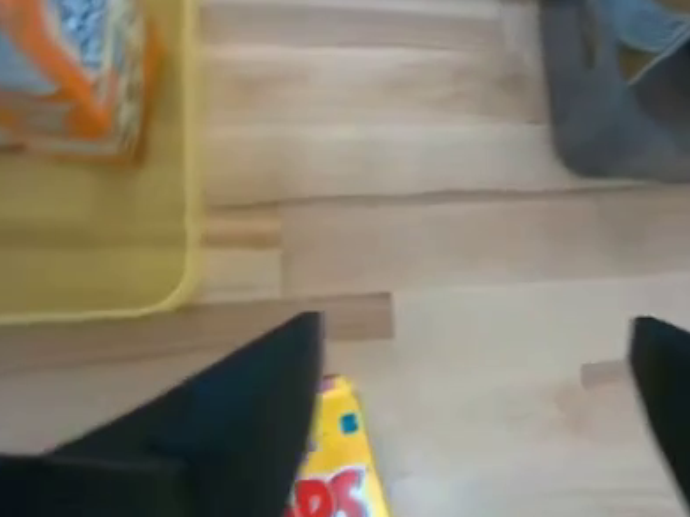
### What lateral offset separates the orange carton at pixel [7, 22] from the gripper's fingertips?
Around 12.7 centimeters to the left.

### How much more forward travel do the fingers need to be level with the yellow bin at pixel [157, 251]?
Roughly 15.0 centimeters.

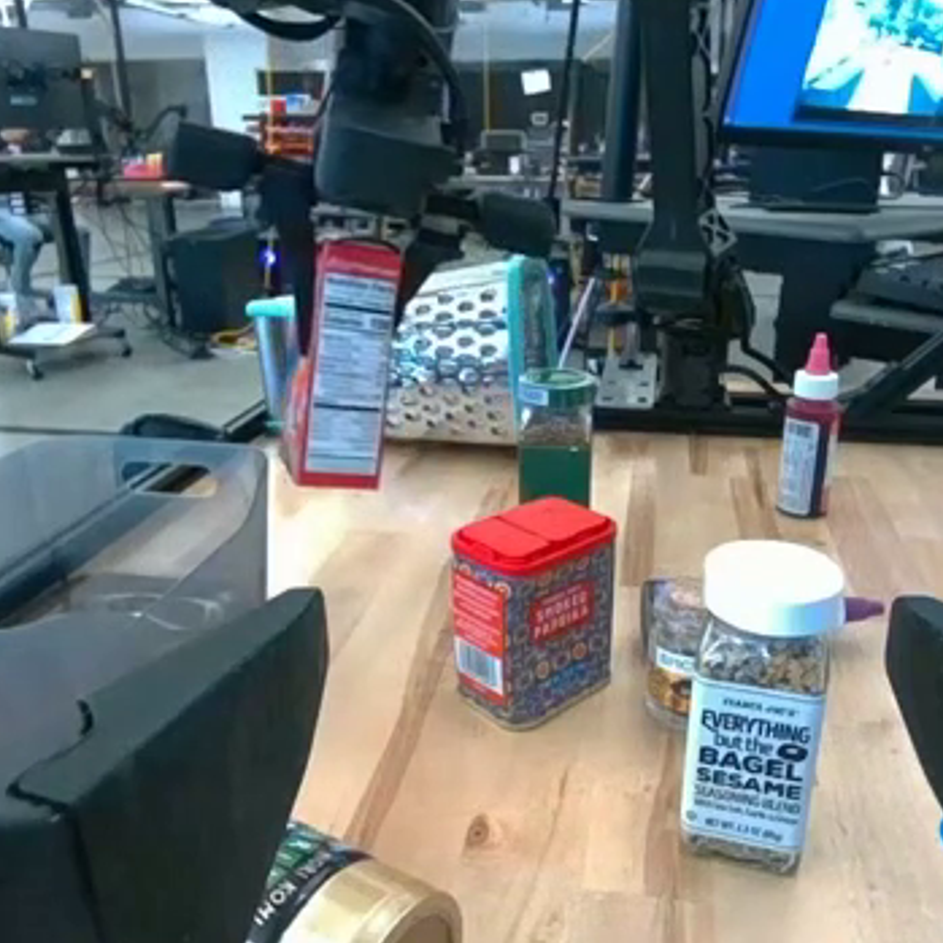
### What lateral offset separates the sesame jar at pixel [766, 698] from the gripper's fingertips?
Around 7.0 centimeters to the right.

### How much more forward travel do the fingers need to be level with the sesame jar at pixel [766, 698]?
Roughly 16.2 centimeters.

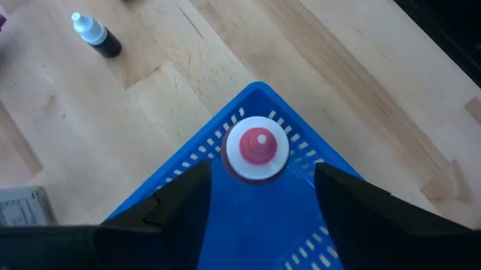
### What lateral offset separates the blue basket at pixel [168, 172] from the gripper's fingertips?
Around 5.1 centimeters to the left.

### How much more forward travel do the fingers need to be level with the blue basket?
Roughly 3.7 centimeters.

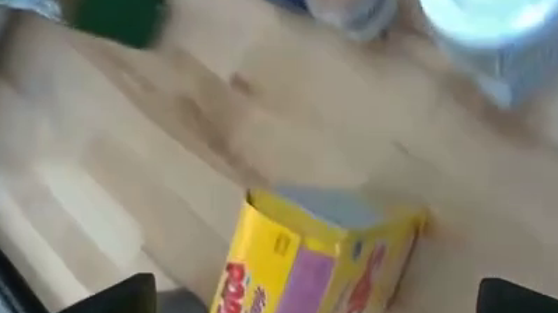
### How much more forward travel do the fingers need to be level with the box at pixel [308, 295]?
Roughly 3.5 centimeters.

